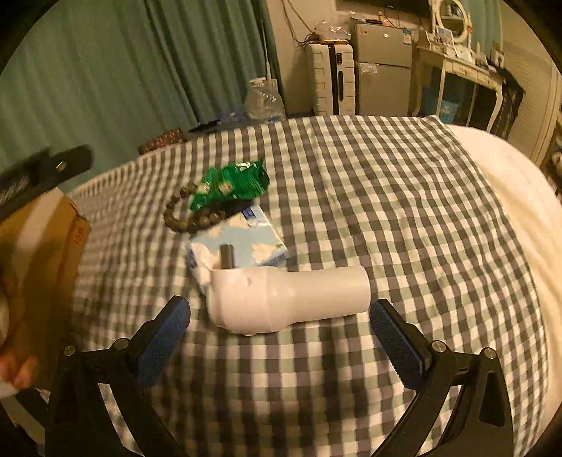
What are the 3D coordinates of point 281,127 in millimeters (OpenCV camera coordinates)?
(1, -142, 258)

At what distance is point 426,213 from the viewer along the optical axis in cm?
16.8

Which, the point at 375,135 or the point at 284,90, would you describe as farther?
the point at 284,90

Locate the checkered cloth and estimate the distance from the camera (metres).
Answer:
[386,197], 0.183 metres

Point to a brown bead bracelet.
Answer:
[183,223]

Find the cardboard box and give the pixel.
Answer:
(46, 253)

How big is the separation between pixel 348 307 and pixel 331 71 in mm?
1399

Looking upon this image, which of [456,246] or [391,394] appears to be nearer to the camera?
[391,394]

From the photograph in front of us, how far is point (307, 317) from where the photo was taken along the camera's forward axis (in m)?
0.122

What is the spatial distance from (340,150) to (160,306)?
0.792 feet

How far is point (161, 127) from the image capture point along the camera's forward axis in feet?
4.430

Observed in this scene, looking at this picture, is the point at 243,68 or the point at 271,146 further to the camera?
the point at 243,68

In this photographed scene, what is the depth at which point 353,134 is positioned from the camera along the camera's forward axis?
0.236m

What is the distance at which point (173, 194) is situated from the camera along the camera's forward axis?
234mm

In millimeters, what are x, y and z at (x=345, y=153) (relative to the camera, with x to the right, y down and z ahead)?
(72, -93, 222)

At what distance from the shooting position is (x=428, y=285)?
0.447 ft

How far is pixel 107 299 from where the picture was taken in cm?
17.1

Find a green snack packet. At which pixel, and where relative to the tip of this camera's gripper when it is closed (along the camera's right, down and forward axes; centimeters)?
[230,183], offset (-4.6, -8.4, 5.8)

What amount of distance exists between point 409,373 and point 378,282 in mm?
89

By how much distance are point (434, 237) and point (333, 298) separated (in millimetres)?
116

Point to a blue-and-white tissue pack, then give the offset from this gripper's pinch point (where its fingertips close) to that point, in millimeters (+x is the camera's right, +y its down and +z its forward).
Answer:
(256,243), offset (-19, -31, 31)

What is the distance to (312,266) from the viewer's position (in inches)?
6.23
